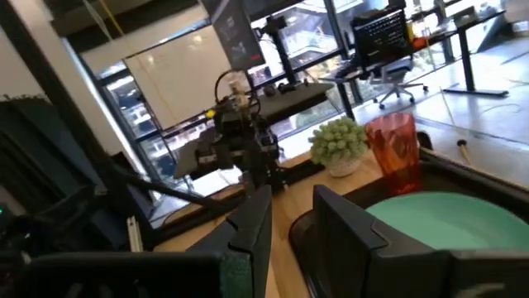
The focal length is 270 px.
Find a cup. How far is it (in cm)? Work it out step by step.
Position in the image: (393, 149)
Opposite edges: (376, 159), (417, 148)
Size in the image = √((417 − 376)² + (159 − 148)²) = 42 px
True size ≈ 7.5 cm
Depth = focal length × true size / size in the image = 270 × 7.5 / 42 = 48.2 cm
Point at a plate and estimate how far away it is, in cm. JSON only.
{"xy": [447, 219], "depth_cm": 43.2}
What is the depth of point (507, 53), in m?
3.58
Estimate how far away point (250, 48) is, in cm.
123.0
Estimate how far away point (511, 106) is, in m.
2.50
